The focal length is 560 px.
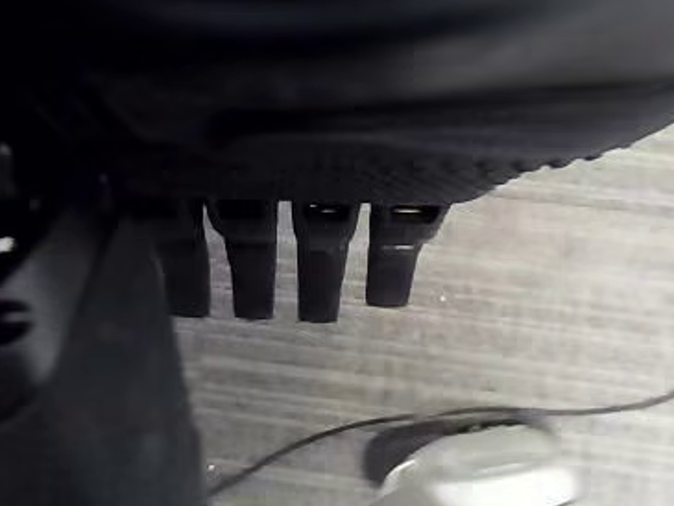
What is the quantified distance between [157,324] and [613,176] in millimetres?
708

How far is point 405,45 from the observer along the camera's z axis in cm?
5.6

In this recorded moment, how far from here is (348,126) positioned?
2.56 inches

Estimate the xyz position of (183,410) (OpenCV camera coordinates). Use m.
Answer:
(-0.019, 0.019, 0.066)

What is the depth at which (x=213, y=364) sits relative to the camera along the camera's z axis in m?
0.632

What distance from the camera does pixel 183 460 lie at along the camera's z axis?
65 millimetres

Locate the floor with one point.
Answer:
(663, 279)

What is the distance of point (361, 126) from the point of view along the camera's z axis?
65 millimetres

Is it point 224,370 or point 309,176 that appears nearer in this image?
point 309,176

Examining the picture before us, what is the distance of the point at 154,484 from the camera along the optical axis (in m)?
0.058

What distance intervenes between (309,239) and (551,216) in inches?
22.76

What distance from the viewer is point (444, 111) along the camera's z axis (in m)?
0.064

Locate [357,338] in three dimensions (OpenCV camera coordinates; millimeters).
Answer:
(22, 99, 640)

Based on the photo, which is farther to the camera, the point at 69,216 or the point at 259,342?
the point at 259,342

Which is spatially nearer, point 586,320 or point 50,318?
point 50,318

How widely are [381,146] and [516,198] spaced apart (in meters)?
0.632

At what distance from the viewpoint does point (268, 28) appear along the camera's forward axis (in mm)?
53

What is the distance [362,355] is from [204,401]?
19.1 cm
